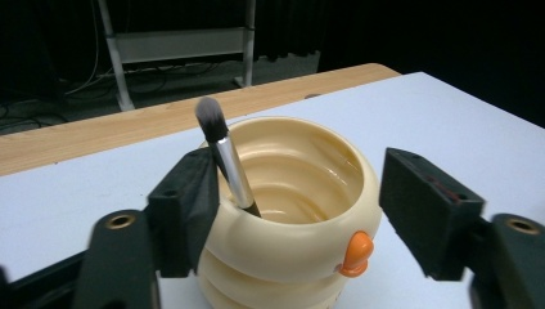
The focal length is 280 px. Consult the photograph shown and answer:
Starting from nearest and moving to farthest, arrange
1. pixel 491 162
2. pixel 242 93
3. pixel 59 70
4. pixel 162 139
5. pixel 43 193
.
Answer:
pixel 43 193
pixel 162 139
pixel 491 162
pixel 242 93
pixel 59 70

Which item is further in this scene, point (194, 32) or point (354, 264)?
point (194, 32)

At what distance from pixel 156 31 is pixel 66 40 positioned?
38.8 centimetres

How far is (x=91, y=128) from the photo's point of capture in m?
0.328

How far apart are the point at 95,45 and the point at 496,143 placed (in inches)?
60.43

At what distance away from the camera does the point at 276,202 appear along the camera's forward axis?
208 mm

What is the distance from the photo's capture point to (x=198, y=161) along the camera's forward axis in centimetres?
8.8

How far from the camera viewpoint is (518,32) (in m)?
0.839

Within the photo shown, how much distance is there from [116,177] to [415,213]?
25.0 cm

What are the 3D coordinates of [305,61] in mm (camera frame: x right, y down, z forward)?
(273, -789, 2350)

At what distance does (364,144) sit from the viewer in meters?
0.330

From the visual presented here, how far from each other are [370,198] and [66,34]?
1.541 meters

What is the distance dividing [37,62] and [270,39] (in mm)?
1415

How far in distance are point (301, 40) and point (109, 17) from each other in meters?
1.415

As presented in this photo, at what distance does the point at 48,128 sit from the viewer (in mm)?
321

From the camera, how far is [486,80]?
941mm

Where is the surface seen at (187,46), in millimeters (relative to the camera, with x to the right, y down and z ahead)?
(-464, -583, 1504)

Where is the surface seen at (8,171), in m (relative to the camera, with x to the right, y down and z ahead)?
(-0.251, 0.016, 0.263)

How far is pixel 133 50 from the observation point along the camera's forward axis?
137.9 cm

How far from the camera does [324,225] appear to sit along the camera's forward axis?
115mm

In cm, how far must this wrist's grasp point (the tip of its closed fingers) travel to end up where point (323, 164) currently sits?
7.3

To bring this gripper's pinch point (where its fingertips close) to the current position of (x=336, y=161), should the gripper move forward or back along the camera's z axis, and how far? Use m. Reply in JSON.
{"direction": "forward", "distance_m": 0.060}

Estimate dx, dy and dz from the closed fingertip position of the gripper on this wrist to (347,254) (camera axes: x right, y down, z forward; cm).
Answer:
(2.1, 3.4, 0.2)

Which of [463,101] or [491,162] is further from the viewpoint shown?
[463,101]

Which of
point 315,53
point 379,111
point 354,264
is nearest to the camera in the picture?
point 354,264

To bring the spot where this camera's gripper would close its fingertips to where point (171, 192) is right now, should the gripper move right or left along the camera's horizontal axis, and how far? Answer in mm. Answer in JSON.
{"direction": "left", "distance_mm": 35}

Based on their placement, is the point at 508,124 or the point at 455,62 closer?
the point at 508,124
